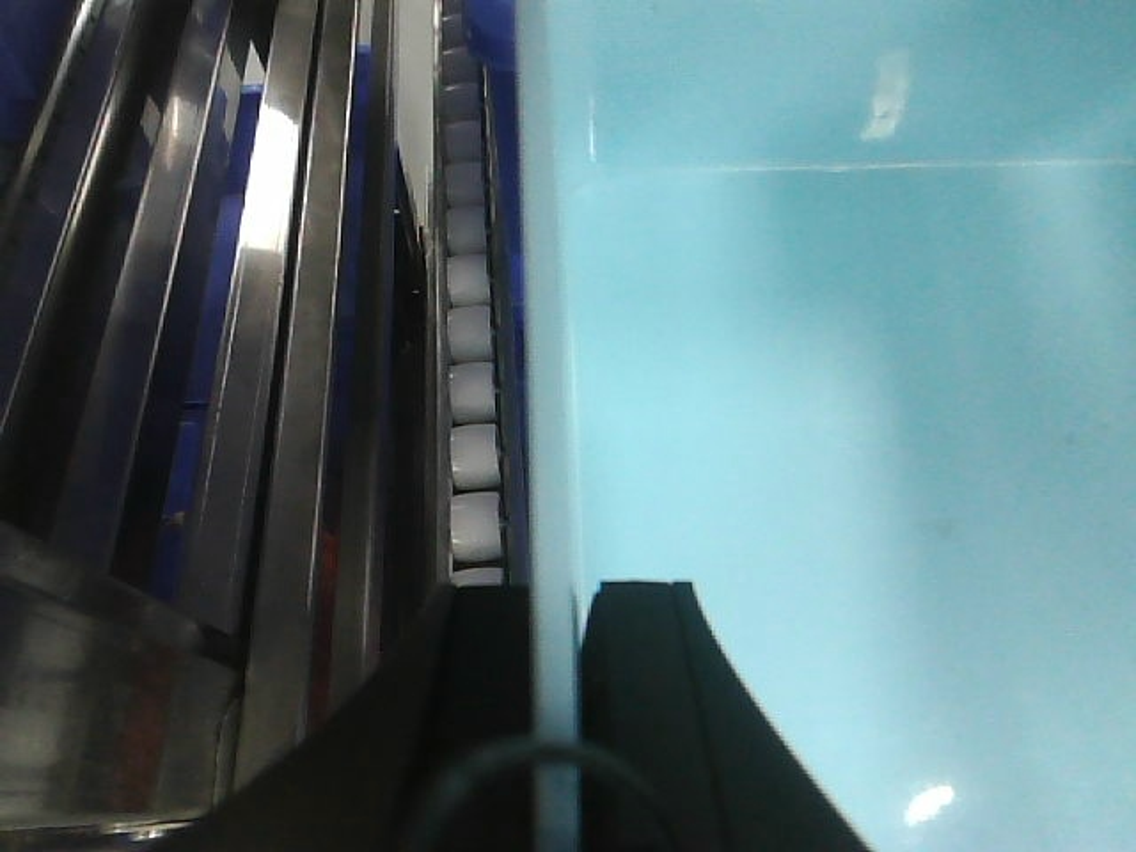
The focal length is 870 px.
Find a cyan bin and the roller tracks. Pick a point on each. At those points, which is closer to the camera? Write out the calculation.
Cyan bin: at (833, 464), depth ≈ 20.6 cm
Roller tracks: at (476, 382), depth ≈ 42.3 cm
Compare the depths: 20.6 < 42.3
Closer: cyan bin
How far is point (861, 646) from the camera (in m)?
0.208
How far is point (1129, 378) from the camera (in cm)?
20.5
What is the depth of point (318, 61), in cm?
50.8
